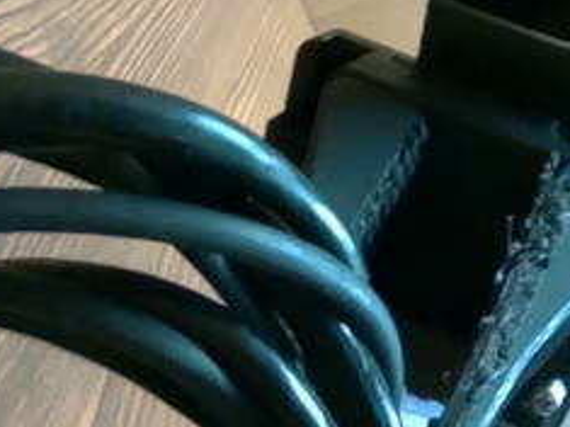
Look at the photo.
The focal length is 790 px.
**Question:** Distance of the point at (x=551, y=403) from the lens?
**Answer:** From where the picture was taken, the point at (x=551, y=403) is about 14.8 cm away.

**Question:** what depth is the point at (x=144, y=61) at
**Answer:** The scene depth at the point at (x=144, y=61) is 47.2 cm.

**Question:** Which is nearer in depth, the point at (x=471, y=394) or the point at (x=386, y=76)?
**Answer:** Checking the point at (x=471, y=394) against the point at (x=386, y=76), the one with less depth is the point at (x=471, y=394).

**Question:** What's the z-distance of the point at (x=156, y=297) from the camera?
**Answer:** As far as I can tell, the point at (x=156, y=297) is 8.3 cm from the camera.

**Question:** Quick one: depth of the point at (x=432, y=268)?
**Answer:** From where the picture was taken, the point at (x=432, y=268) is about 17.5 cm away.

